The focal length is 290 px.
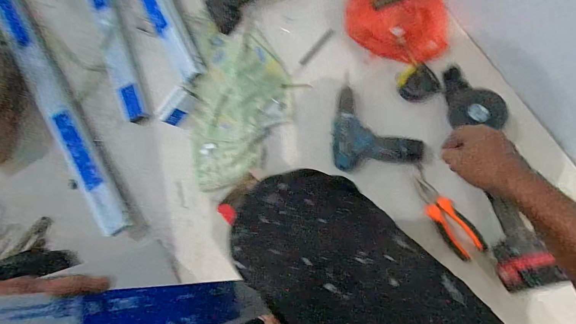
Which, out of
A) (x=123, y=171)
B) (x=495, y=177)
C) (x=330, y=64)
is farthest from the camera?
(x=123, y=171)

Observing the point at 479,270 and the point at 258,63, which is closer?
the point at 479,270

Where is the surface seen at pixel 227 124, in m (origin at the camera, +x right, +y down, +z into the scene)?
(-0.150, -0.092, 0.712)

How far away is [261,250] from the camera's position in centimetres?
32.3

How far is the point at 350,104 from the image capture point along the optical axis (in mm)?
632

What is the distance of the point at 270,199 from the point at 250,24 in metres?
0.545

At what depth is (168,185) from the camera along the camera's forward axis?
76.0 cm

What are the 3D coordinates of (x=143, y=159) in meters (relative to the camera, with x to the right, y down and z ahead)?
(-0.393, -0.008, 0.781)

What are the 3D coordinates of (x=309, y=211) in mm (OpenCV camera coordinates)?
(27, 60, 348)

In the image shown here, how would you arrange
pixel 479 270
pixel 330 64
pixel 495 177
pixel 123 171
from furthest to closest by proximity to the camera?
pixel 123 171 > pixel 330 64 > pixel 479 270 > pixel 495 177

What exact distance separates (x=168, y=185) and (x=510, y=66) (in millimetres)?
822

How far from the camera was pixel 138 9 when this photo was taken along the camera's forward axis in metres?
0.783

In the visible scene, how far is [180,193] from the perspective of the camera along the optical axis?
2.457ft

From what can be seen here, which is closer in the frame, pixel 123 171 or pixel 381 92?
pixel 381 92

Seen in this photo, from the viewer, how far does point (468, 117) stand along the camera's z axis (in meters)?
0.537

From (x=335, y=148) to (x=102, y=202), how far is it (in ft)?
1.928

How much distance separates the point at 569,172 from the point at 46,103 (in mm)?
1203

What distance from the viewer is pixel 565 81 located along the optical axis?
1.671 ft

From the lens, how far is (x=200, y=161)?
715mm

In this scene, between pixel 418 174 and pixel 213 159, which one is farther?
pixel 213 159

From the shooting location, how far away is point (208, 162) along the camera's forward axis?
0.709m

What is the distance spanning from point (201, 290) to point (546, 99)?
0.684m

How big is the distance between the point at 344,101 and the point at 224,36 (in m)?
0.347
